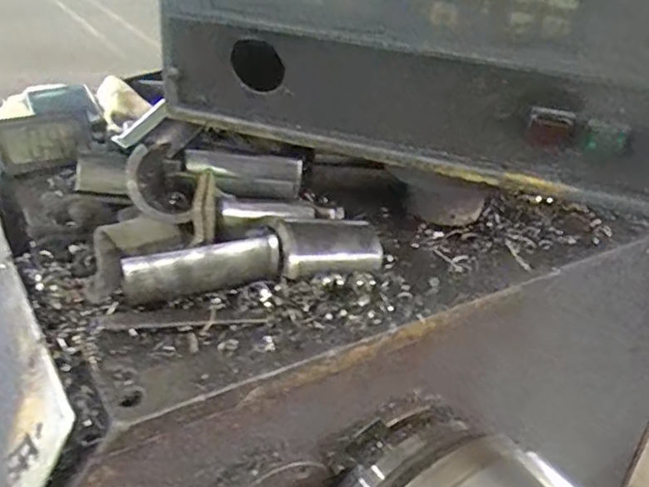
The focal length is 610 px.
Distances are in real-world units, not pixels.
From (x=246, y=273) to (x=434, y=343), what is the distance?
0.154 metres

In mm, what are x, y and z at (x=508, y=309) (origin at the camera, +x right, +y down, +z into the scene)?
(152, 55, 506)

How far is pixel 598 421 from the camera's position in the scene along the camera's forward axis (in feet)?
2.330

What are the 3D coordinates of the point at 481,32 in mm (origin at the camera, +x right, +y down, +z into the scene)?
(100, -134, 391)

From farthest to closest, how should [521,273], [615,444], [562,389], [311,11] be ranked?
[615,444] > [562,389] > [521,273] > [311,11]

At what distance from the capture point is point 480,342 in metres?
0.507

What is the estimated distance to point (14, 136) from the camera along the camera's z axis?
617mm

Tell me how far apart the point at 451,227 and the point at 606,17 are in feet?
0.760

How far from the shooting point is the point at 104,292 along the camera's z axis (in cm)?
42.1

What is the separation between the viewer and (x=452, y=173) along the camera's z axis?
1.442 ft

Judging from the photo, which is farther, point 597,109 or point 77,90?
point 77,90

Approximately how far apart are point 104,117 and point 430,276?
43.0cm

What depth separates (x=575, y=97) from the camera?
386 mm

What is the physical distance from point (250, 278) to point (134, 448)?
141 millimetres

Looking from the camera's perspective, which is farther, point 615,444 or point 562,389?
point 615,444

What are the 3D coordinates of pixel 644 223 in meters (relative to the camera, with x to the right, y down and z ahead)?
(0.312, -0.019, 0.597)

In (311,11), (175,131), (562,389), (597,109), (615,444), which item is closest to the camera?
(597,109)

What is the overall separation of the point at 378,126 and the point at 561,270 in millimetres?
211

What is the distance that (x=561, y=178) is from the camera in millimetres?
414

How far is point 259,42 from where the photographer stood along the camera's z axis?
1.463 ft

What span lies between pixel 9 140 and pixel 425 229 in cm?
42.7

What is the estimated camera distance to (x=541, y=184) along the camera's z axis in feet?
1.374

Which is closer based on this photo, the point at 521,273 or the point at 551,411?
the point at 521,273
